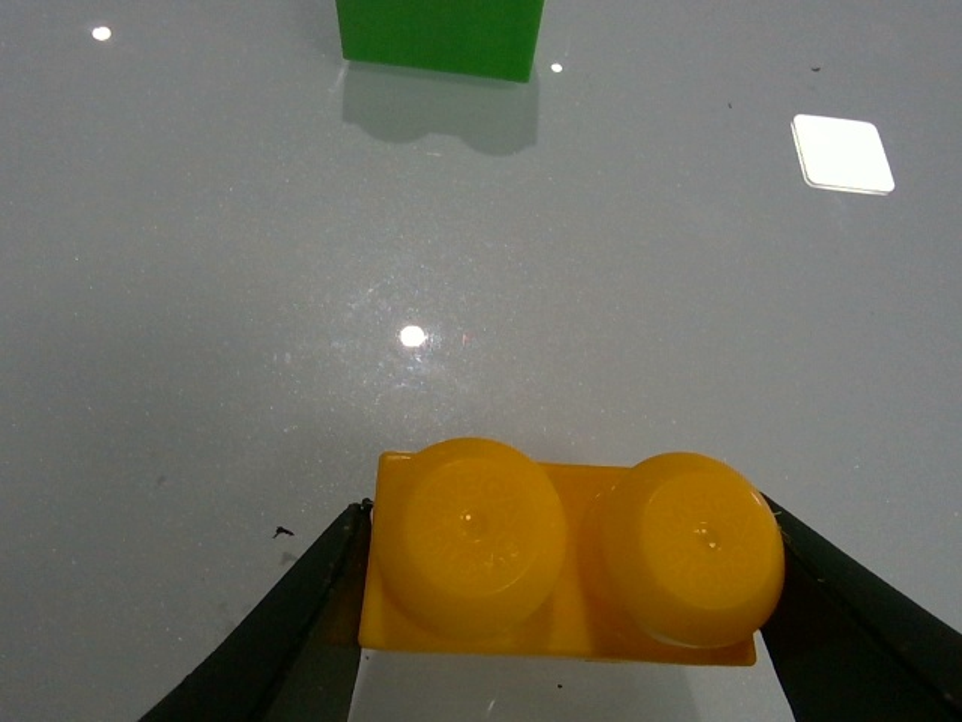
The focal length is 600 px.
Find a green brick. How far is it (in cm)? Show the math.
Location: (439, 33)
Opposite edges: (341, 42), (535, 42)
Span in pixels = 535 - 341 = 194 px
True span ≈ 6.2 cm
Depth = focal length · true span / span in pixels = 600 · 6.2 / 194 = 19.2 cm
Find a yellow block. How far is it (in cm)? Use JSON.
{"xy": [570, 555], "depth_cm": 8.7}
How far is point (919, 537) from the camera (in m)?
0.148
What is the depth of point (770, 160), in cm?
20.2
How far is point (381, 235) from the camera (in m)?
0.172
